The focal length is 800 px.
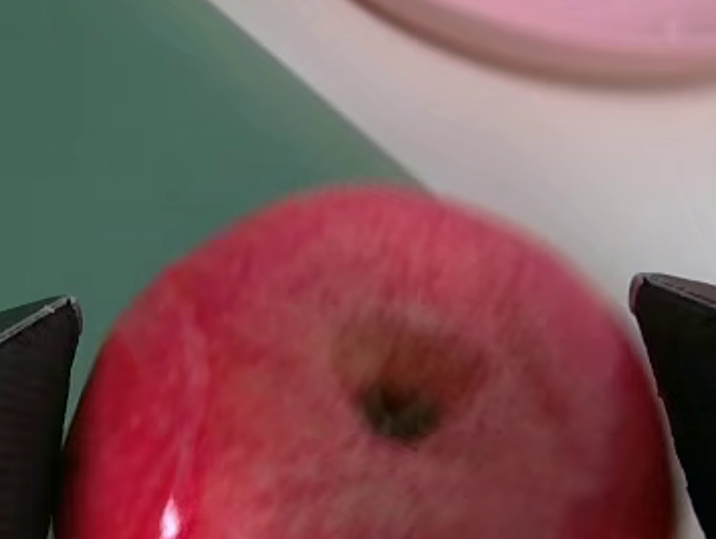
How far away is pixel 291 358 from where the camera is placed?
7.8 cm

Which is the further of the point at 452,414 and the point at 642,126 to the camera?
the point at 642,126

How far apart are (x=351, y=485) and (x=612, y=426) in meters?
0.03

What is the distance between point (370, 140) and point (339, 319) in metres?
0.13

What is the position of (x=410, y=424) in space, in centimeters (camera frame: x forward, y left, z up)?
(7.8, -0.5, -1.5)

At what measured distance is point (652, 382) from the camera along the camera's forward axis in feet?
0.31

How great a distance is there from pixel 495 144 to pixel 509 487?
0.15 metres

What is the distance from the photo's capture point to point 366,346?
8.0 cm

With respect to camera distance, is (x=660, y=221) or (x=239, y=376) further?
(x=660, y=221)

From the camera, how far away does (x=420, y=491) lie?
0.07 metres

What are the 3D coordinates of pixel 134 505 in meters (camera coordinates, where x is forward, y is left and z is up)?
(0.072, 0.021, -0.022)

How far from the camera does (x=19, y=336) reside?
7.7 centimetres

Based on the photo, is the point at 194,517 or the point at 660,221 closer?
the point at 194,517

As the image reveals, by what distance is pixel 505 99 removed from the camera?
221mm

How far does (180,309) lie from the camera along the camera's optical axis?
83mm

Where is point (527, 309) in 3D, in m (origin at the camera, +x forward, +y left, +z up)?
(0.085, -0.017, -0.004)

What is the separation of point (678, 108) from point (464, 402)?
0.583 feet

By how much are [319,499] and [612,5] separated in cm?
21.4

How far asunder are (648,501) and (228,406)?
0.04m

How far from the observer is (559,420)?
0.08m

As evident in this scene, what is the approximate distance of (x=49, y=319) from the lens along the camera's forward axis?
8.5cm
